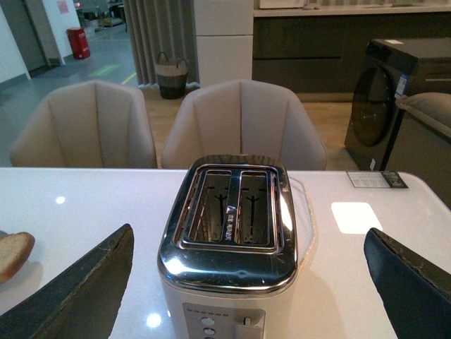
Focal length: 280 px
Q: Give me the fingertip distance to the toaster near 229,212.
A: 24.4 cm
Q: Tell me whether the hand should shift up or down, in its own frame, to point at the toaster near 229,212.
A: down
